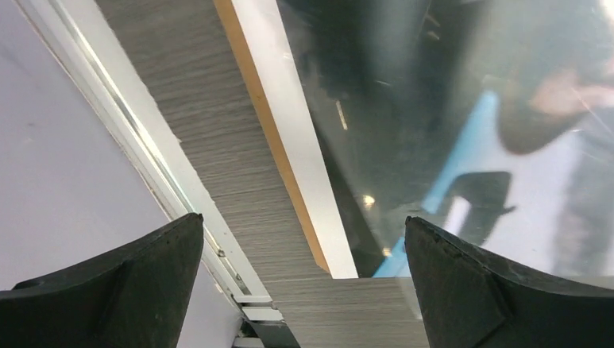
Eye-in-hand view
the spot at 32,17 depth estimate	7.9 inches
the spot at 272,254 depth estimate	9.0 inches
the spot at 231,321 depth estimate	14.4 inches
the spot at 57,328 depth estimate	2.4 inches
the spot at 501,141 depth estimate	5.7 inches
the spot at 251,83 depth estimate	6.0 inches
